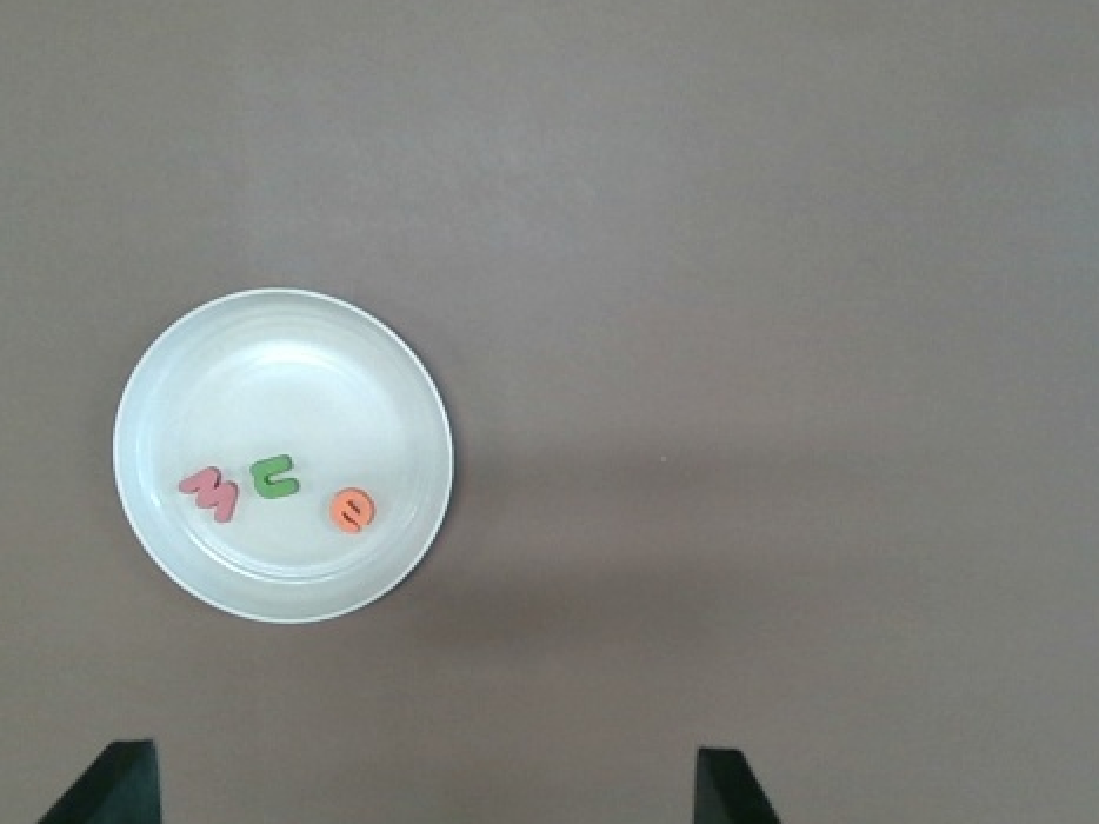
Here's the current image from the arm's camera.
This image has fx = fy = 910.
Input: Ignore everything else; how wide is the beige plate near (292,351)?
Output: 0.198 m
